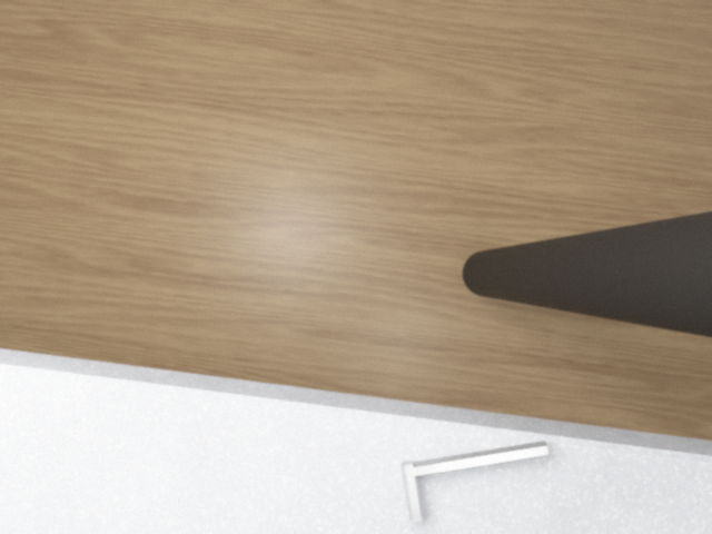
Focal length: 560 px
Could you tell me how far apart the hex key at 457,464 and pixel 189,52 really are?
1.079 m.
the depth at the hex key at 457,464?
0.199 m.
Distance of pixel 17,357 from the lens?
0.219 m.
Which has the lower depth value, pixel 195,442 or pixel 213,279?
Pixel 195,442.
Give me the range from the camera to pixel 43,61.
1.091 m.
